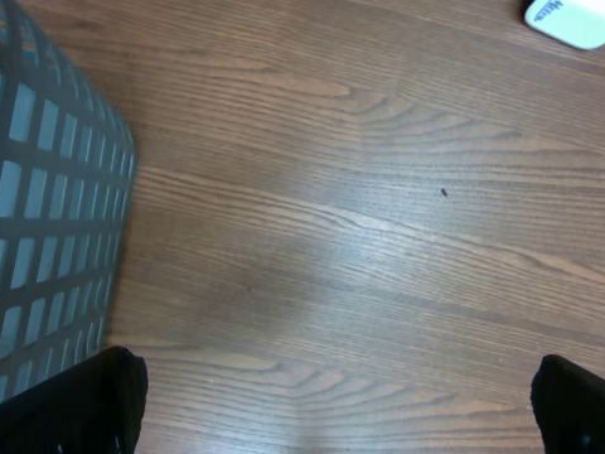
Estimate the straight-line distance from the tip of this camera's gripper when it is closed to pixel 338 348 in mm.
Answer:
322

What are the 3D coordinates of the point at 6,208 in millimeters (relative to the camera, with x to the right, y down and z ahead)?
(-139, -9, 204)

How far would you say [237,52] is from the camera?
0.407 m

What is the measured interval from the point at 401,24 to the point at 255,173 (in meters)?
0.212

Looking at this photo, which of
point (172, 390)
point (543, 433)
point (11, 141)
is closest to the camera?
point (543, 433)

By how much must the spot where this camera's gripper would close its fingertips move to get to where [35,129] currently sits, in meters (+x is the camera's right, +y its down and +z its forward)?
(-0.141, -0.083, 0.122)

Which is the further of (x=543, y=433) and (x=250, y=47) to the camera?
(x=250, y=47)

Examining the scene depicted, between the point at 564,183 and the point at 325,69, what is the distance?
275 millimetres

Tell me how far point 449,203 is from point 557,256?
130mm

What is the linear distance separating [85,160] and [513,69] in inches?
15.90

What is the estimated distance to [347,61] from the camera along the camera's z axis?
40.8 cm

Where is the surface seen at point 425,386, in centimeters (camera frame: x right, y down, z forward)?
(12.5, 16.2, 40.5)

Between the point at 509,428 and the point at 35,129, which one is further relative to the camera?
the point at 509,428

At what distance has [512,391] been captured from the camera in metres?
0.406

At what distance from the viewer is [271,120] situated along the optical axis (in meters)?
0.406

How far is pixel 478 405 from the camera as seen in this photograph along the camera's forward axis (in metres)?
0.405

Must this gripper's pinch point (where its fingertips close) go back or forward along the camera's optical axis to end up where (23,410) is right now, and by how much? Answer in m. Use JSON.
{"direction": "back", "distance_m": 0.027}

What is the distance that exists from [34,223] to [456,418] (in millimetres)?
400

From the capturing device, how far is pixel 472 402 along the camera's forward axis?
40.5 centimetres

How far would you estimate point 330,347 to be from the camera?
1.326 feet

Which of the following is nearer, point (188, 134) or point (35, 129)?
point (35, 129)

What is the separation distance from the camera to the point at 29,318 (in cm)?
24.4

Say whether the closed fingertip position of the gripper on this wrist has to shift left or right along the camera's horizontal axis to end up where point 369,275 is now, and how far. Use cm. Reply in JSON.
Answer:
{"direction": "right", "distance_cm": 6.1}

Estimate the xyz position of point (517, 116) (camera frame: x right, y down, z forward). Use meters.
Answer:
(0.224, -0.115, 0.409)

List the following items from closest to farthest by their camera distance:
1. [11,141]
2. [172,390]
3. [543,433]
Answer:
[543,433]
[11,141]
[172,390]

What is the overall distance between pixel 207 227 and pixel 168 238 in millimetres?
38

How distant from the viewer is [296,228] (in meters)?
0.405
